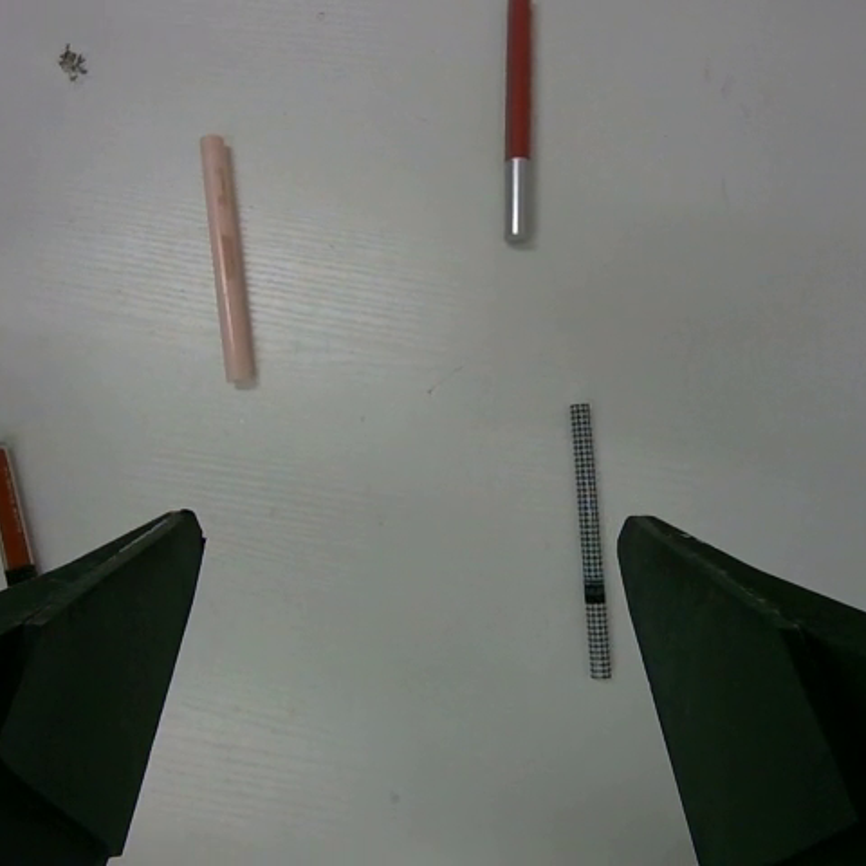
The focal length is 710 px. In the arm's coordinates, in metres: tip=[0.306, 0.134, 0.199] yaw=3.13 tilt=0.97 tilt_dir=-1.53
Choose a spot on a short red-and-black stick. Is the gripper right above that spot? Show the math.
Short red-and-black stick: pixel (9, 515)
Spot straight below the gripper: (445, 517)
Error right in the image ≈ -0.219 m
Error up in the image ≈ 0.001 m
Image right, in the arm's axes = (cos(yaw), sin(yaw)) = (cos(3.13), sin(3.13)) = (-1.000, 0.012)
Image up, in the arm's axes = (-sin(yaw), cos(yaw)) = (-0.012, -1.000)
Move = error right × image right + error up × image up = -0.219 × (-1.000, 0.012) + 0.001 × (-0.012, -1.000) = (0.219, -0.004) m
Target = tip + move = (0.306, 0.134) + (0.219, -0.004) = (0.525, 0.130) m
Length of the move = √(0.219² + (-0.004)²) = 0.219 m
Lined up (within 0.02 m)? 0.219 ≥ 0.02, so no
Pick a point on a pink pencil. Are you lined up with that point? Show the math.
Pink pencil: pixel (228, 258)
Spot straight below the gripper: (445, 517)
Error right in the image ≈ -0.108 m
Error up in the image ≈ 0.130 m
Image right, in the arm's axes = (cos(yaw), sin(yaw)) = (cos(3.13), sin(3.13)) = (-1.000, 0.012)
Image up, in the arm's axes = (-sin(yaw), cos(yaw)) = (-0.012, -1.000)
Move = error right × image right + error up × image up = -0.108 × (-1.000, 0.012) + 0.130 × (-0.012, -1.000) = (0.106, -0.131) m
Target = tip + move = (0.306, 0.134) + (0.106, -0.131) = (0.412, 0.003) m
Length of the move = √(0.106² + (-0.131)²) = 0.169 m
Lined up (within 0.02 m)? 0.169 ≥ 0.02, so no
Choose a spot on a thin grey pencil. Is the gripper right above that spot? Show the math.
Thin grey pencil: pixel (589, 542)
Spot straight below the gripper: (445, 517)
Error right in the image ≈ 0.067 m
Error up in the image ≈ -0.011 m
Image right, in the arm's axes = (cos(yaw), sin(yaw)) = (cos(3.13), sin(3.13)) = (-1.000, 0.012)
Image up, in the arm's axes = (-sin(yaw), cos(yaw)) = (-0.012, -1.000)
Move = error right × image right + error up × image up = 0.067 × (-1.000, 0.012) + (-0.011) × (-0.012, -1.000) = (-0.067, 0.012) m
Target = tip + move = (0.306, 0.134) + (-0.067, 0.012) = (0.239, 0.146) m
Length of the move = √((-0.067)² + 0.012²) = 0.068 m
Lined up (within 0.02 m)? 0.068 ≥ 0.02, so no
